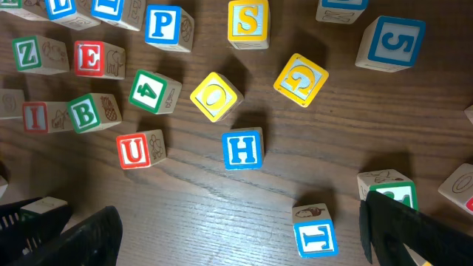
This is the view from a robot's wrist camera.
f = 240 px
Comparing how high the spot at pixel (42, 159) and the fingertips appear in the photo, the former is higher.
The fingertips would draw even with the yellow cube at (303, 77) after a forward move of 10 cm.
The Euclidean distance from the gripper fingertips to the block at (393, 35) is 16 cm.
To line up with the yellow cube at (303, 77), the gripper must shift right.
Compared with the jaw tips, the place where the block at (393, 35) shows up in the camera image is higher.
